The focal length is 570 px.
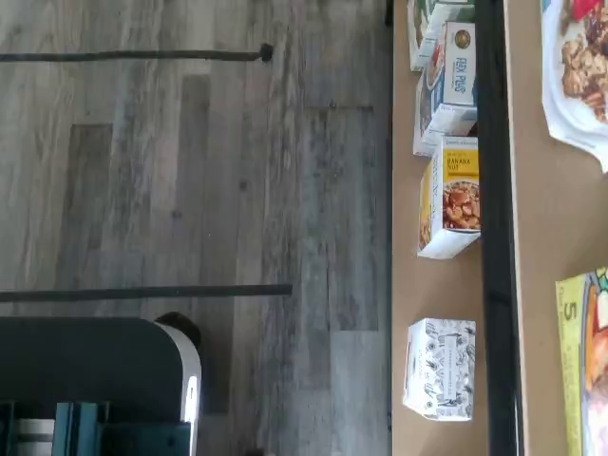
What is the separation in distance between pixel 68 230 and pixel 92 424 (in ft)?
1.816

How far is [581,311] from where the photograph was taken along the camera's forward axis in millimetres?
257

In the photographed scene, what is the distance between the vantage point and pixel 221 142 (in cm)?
109.1

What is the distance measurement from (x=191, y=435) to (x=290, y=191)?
20.98 inches

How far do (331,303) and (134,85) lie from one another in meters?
0.574

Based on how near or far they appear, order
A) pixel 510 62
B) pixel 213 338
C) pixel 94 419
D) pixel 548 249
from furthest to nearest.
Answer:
pixel 213 338, pixel 94 419, pixel 510 62, pixel 548 249

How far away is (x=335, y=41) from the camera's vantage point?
112.9 cm

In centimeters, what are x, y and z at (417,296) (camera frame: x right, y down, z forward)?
(17.3, 9.6, 93.9)

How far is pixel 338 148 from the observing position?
1.077 m

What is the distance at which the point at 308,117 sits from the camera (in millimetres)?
1094

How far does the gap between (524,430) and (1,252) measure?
1.029m

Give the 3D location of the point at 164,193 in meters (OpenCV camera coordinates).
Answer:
(-0.275, -0.084, 1.071)

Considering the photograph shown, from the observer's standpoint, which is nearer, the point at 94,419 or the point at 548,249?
the point at 548,249

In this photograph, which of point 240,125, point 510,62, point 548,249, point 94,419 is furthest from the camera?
point 240,125

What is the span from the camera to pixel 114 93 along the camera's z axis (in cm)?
112.5

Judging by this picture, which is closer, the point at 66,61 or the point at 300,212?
the point at 300,212

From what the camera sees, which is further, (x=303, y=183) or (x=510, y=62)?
(x=303, y=183)

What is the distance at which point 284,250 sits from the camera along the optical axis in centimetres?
103.6

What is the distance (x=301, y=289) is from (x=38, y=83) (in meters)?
0.665

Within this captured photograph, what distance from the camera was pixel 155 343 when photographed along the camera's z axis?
0.676m

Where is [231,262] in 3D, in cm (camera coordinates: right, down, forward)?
(-14.6, 4.4, 103.6)

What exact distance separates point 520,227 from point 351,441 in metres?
0.745

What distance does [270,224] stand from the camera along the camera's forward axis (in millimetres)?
1049
